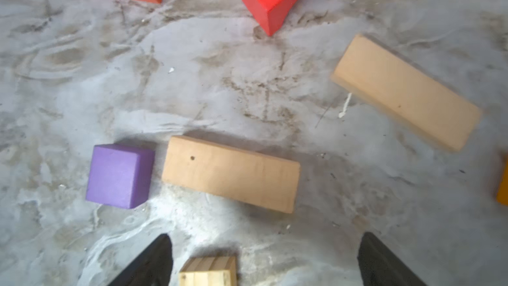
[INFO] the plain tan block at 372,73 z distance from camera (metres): 0.12
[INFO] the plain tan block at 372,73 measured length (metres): 0.07
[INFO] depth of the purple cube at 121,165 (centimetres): 12
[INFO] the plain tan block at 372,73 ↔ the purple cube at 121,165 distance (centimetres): 15
